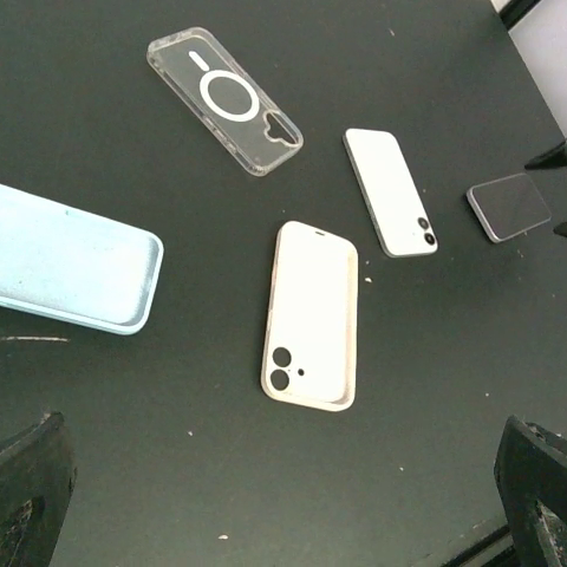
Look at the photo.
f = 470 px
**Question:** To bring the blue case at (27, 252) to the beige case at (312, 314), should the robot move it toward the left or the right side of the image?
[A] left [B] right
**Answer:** [B] right

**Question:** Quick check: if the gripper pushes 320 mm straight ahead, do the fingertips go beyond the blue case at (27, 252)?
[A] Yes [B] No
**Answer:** [A] Yes

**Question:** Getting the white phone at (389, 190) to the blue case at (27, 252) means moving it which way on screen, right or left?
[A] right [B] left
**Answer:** [B] left

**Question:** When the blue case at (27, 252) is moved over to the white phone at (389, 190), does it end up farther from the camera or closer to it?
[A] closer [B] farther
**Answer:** [B] farther

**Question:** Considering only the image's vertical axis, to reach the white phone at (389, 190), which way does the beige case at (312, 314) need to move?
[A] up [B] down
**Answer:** [A] up

